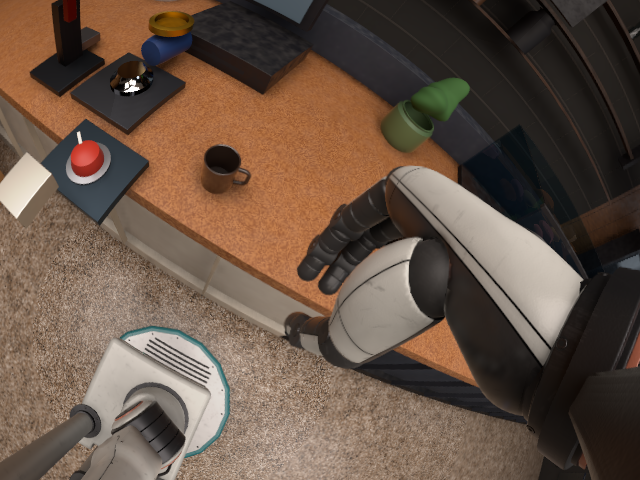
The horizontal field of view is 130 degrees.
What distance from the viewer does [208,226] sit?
2.093 ft

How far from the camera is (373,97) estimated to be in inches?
46.98

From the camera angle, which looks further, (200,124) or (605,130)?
(605,130)

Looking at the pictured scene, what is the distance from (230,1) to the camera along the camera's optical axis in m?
0.89

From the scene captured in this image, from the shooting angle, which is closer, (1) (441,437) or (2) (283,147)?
(2) (283,147)

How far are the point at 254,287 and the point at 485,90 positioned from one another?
204.4cm

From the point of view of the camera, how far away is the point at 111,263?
1.25 m

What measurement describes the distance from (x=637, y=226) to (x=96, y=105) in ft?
13.75

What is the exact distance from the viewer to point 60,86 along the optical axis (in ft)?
1.65

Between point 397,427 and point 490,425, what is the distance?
1394 millimetres

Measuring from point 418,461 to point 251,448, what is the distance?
1.34 meters

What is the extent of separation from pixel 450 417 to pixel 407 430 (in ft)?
1.73

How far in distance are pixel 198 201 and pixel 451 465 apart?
2765 mm

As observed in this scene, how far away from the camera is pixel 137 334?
39.73 inches

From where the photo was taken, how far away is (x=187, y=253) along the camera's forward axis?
1.10 m

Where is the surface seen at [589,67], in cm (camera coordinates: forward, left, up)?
(93.1, -166.6, 106.6)

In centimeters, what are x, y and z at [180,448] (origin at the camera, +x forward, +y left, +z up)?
(36.4, 24.8, -37.1)

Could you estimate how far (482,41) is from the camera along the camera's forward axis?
1361mm

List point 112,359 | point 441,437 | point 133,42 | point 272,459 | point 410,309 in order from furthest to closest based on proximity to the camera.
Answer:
point 441,437, point 272,459, point 133,42, point 112,359, point 410,309

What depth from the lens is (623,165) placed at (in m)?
1.22

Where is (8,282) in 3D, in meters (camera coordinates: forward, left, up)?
(0.873, 1.747, -0.238)

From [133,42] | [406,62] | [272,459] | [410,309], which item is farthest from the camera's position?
[272,459]

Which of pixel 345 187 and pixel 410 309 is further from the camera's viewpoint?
pixel 345 187
